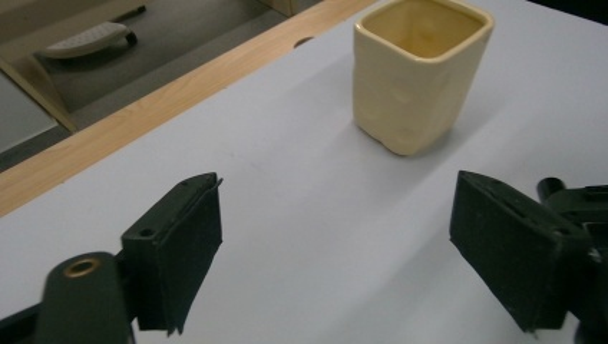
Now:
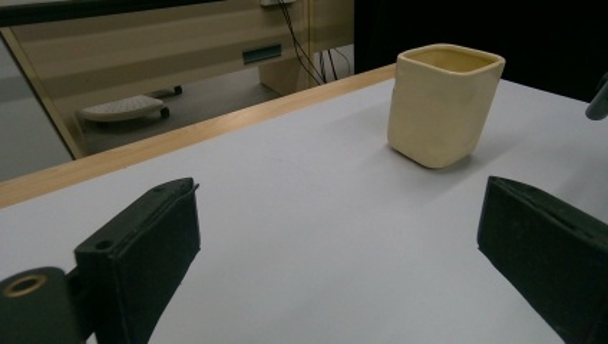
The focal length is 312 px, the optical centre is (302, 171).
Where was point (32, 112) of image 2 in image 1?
out of view
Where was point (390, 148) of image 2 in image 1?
[357, 126]
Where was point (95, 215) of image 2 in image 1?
[40, 252]
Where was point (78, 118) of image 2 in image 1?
[37, 57]
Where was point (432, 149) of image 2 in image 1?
[402, 138]
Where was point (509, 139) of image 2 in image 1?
[500, 97]
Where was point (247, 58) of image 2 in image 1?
out of view
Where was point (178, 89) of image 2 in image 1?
[141, 8]
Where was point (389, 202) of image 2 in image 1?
[352, 207]
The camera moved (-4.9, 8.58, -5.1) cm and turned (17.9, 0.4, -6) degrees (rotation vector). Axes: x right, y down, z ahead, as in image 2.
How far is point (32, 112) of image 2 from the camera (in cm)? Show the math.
Same point in image 1: out of view, so can't triangulate
Depth by eye ≈ 106.9 cm
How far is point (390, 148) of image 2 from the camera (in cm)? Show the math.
Same point in image 1: (357, 126)
Lens distortion: small
Without the rotation = (357, 126) rotated by (-17.9, -0.4, 6) degrees = (354, 230)
Shift in y = 230 − 148 = 82 px
Pixels from centre = 230 − 171 = 59 px
Depth = (focal length × move down − pixels from centre × move ahead) / shift = (312 × 8.58 − 59 × (-5.1)) / 82 = (2676.96 − (-300.9)) / 82 = 2977.86 / 82 = 36.3 cm
